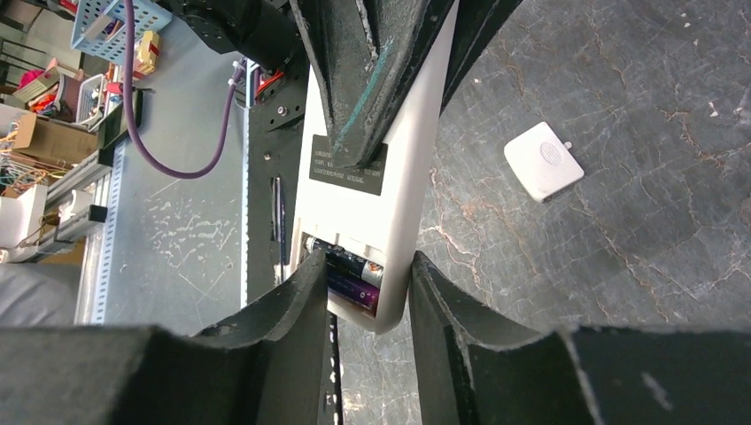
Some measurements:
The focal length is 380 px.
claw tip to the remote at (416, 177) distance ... 4 cm
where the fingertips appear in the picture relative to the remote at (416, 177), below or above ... below
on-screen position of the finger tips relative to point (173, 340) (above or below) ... above
